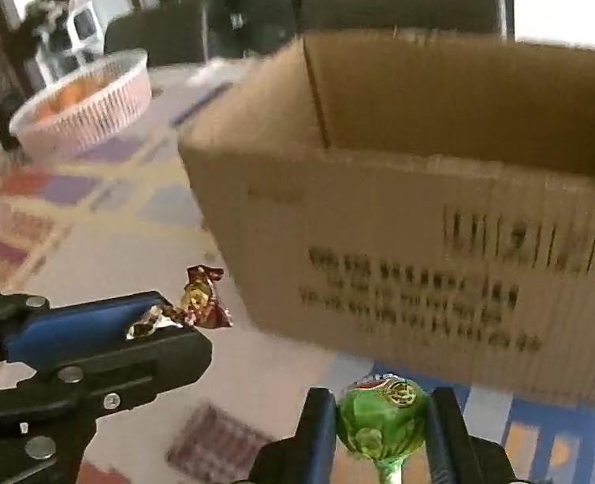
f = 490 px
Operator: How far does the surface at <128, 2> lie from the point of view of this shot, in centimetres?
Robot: Roughly 188.7 centimeters from the viewpoint.
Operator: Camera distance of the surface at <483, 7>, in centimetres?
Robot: Its depth is about 64.9 centimeters.
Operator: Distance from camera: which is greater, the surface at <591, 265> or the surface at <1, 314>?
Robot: Probably the surface at <591, 265>.
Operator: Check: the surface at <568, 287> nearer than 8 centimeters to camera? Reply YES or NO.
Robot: NO
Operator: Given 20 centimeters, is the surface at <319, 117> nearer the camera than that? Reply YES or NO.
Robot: NO
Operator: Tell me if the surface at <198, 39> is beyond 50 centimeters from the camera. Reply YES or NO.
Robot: YES
